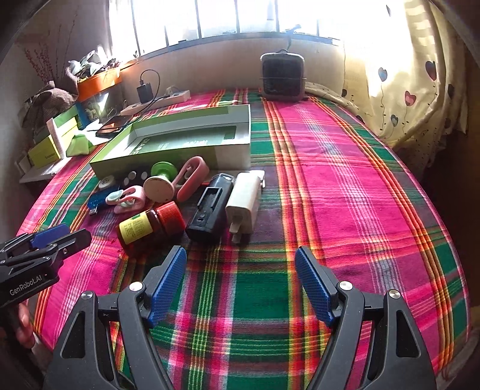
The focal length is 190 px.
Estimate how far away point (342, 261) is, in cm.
12.3
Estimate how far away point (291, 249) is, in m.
0.139
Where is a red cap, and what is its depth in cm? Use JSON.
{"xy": [169, 214], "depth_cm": 14.0}
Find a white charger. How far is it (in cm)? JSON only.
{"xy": [244, 201], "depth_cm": 13.5}
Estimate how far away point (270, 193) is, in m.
0.184
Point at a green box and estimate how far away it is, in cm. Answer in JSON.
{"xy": [215, 133], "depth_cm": 28.9}
